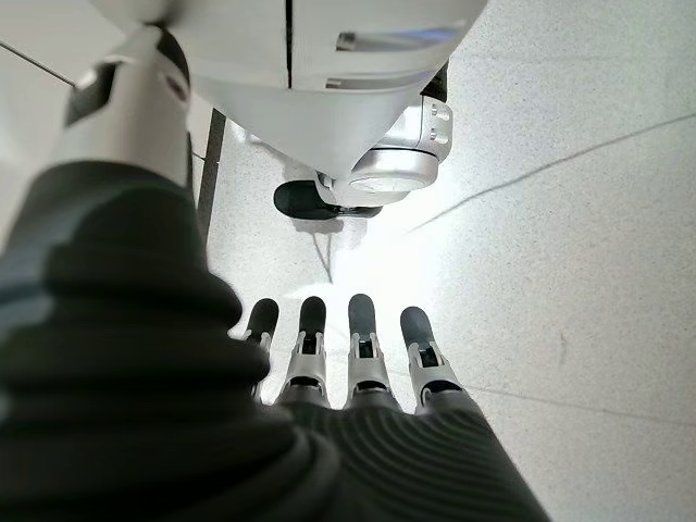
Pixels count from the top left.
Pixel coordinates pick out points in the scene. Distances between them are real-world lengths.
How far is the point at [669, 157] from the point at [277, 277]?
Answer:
Roughly 648 millimeters
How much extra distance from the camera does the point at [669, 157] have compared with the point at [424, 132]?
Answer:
Roughly 297 millimeters
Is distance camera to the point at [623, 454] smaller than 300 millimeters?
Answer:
No
